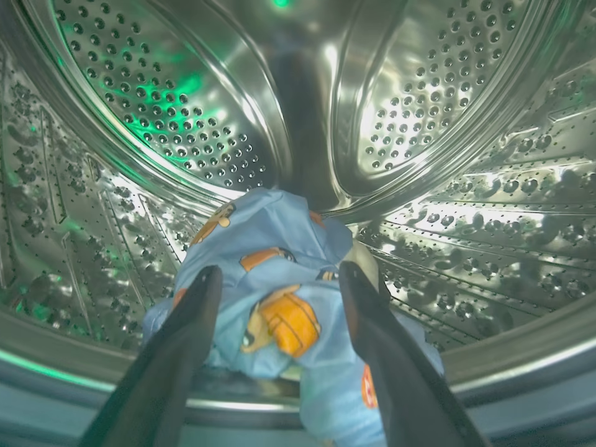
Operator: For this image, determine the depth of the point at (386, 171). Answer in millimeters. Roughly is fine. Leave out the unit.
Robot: 356
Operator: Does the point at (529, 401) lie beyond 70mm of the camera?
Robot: yep
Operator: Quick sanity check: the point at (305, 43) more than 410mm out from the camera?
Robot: nope
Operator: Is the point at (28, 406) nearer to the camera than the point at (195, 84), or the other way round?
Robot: point at (28, 406)
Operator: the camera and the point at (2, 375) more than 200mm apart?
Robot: nope
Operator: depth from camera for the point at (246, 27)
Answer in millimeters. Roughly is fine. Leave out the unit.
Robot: 282
